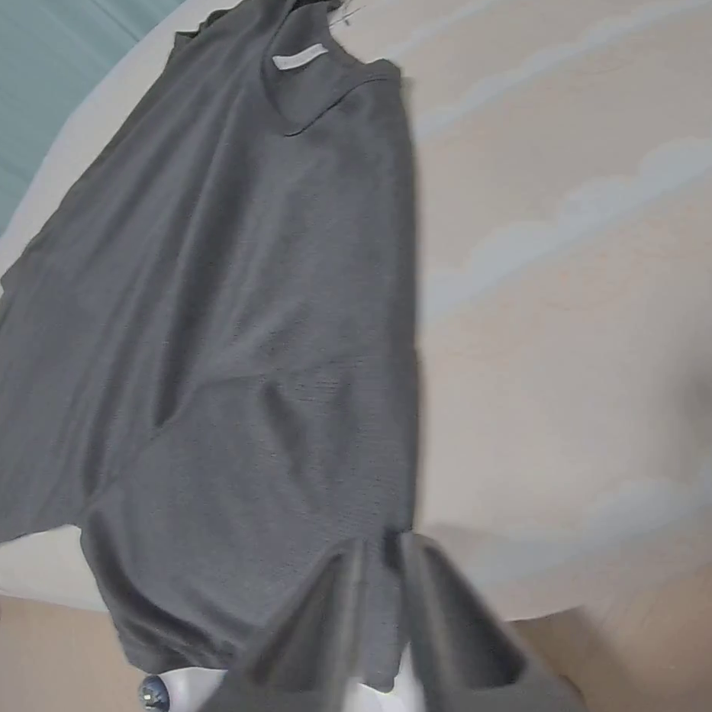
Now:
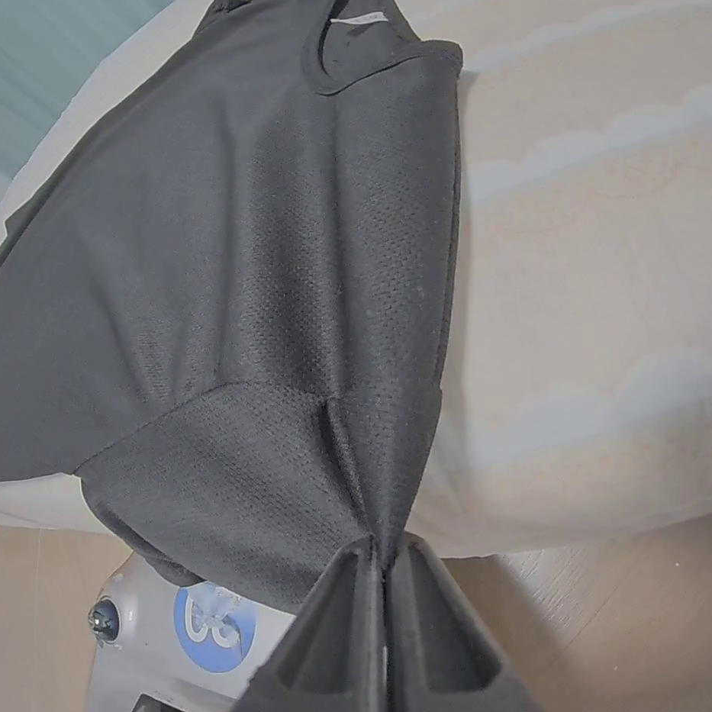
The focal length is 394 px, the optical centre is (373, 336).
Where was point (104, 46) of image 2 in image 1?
[70, 103]
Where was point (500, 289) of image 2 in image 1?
[551, 387]
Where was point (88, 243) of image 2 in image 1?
[78, 332]
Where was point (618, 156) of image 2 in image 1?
[657, 208]
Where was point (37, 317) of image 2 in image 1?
[37, 413]
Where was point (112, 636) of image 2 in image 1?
[164, 709]
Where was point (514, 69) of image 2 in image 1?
[518, 105]
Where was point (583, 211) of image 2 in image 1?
[630, 282]
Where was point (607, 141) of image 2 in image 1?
[642, 189]
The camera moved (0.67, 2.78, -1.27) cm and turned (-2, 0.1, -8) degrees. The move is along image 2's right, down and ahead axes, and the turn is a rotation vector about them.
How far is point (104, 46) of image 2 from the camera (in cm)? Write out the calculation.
In image 1: (70, 103)
Lens distortion: too large to triangulate
Estimated depth ≈ 127.2 cm
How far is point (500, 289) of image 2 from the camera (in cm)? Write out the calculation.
In image 1: (551, 387)
Lens distortion: too large to triangulate
Estimated depth ≈ 10.4 cm
